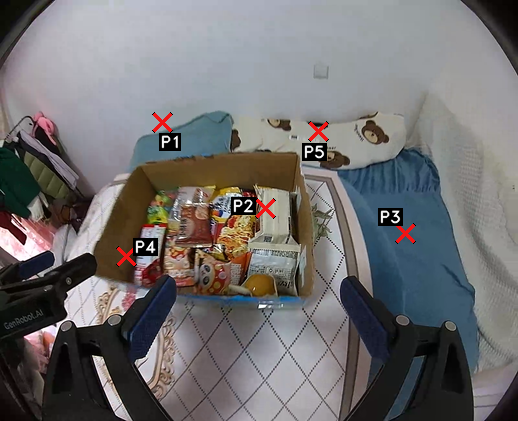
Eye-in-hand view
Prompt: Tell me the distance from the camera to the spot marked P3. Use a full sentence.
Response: In this image, the depth of the spot marked P3 is roughly 74.2 centimetres.

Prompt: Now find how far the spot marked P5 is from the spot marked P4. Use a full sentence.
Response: The distance separating the spot marked P4 and the spot marked P5 is roughly 113.3 centimetres.

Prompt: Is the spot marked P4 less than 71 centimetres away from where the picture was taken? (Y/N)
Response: Y

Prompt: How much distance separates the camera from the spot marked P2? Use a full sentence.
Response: The depth of the spot marked P2 is 34.0 centimetres.

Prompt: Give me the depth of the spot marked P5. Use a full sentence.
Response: In this image, the depth of the spot marked P5 is roughly 107.5 centimetres.

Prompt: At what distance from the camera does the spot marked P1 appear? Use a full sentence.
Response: The z-distance from the camera to the spot marked P1 is 114.6 centimetres.

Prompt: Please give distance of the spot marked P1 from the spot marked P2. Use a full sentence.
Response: The direct distance between the spot marked P1 and the spot marked P2 works out to 123.8 centimetres.

